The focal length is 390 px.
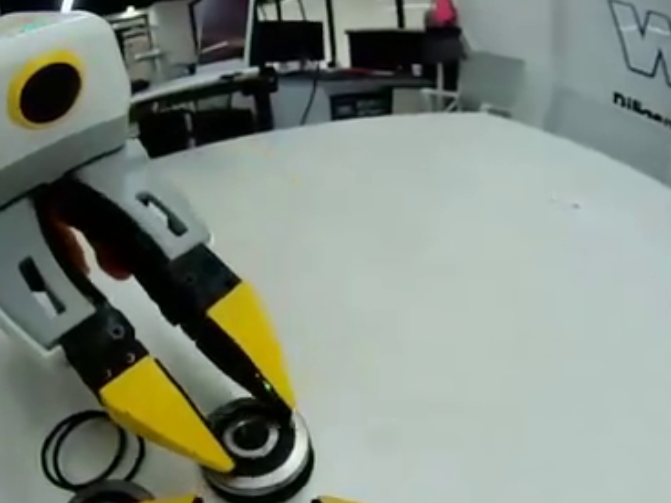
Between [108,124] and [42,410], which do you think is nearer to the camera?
[108,124]

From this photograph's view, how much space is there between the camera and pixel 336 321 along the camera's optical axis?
21.2 cm

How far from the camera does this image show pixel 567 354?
19.3cm

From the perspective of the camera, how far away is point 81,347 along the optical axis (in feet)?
0.312

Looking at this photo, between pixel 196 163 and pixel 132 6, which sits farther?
pixel 132 6

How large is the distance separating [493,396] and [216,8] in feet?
2.854

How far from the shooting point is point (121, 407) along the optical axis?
0.311 ft

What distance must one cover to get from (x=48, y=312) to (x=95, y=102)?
0.068 metres

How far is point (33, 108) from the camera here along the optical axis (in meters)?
0.079

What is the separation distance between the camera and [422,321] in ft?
0.702

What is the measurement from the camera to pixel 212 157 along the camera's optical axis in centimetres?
51.1

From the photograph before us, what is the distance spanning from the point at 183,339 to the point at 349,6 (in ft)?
13.436

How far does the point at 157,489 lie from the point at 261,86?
73.1 cm

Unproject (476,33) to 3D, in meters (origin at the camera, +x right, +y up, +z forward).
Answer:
(0.935, 1.361, 2.020)

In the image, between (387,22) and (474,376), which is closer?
(474,376)

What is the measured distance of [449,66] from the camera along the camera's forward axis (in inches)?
87.44

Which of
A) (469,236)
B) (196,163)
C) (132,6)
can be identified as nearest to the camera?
(469,236)

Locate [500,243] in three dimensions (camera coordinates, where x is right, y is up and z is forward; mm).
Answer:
(140, 11, 305)

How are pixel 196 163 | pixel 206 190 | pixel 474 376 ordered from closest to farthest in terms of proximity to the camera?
pixel 474 376 → pixel 206 190 → pixel 196 163

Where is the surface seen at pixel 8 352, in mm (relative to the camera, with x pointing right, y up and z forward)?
(-202, -58, 170)

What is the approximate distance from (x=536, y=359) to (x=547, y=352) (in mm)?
12

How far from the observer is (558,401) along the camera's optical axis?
6.43 inches

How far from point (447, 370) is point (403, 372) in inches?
0.92
